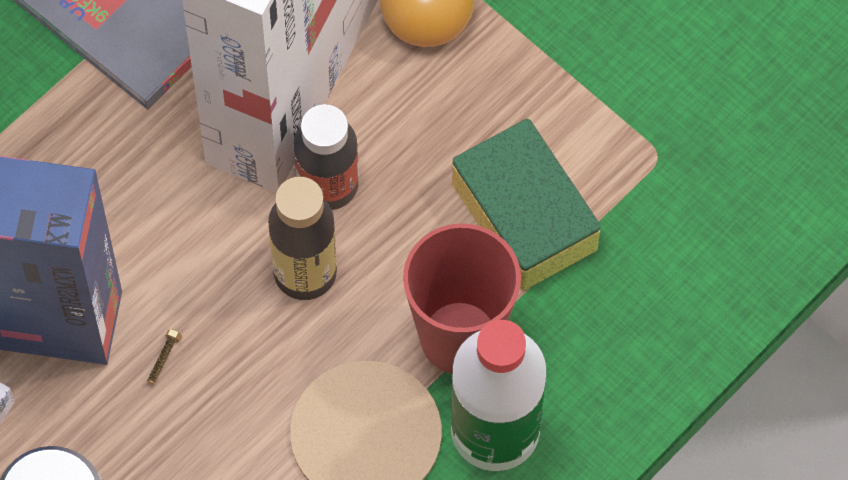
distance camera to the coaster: 208 centimeters.
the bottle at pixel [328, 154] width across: 4 centimeters.
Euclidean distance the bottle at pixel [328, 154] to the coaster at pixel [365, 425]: 18 centimeters.
